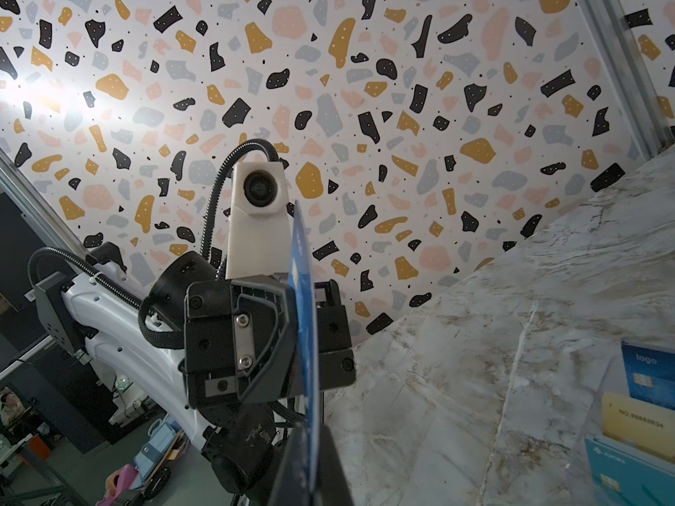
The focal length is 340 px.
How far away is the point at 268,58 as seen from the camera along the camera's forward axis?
61.3 centimetres

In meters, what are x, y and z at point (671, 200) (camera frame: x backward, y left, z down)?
(-0.501, -0.452, -0.068)

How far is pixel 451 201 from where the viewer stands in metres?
0.682

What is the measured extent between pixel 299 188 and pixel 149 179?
1.016 ft

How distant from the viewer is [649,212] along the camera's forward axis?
1.652 ft

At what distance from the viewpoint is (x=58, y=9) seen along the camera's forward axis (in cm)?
58.0

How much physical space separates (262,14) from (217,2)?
0.085 meters

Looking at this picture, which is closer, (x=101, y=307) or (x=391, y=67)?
(x=101, y=307)

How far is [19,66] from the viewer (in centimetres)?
59.7

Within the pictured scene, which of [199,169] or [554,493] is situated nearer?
[554,493]

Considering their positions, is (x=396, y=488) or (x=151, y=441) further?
(x=151, y=441)

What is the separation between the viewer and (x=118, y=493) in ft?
2.360

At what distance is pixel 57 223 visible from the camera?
0.667m

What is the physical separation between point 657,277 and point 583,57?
0.396 m

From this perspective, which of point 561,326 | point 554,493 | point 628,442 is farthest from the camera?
point 561,326

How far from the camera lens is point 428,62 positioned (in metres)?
0.617

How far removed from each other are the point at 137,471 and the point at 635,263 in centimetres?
100.6

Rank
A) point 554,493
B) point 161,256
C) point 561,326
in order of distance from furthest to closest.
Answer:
point 161,256, point 561,326, point 554,493

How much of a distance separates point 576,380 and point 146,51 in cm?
80.6

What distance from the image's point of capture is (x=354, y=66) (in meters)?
0.618

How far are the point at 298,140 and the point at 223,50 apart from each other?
0.204 metres

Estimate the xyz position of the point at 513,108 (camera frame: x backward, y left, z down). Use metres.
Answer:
(-0.636, -0.313, -0.245)

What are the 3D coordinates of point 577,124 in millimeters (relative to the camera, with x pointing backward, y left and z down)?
(-643, -427, -218)
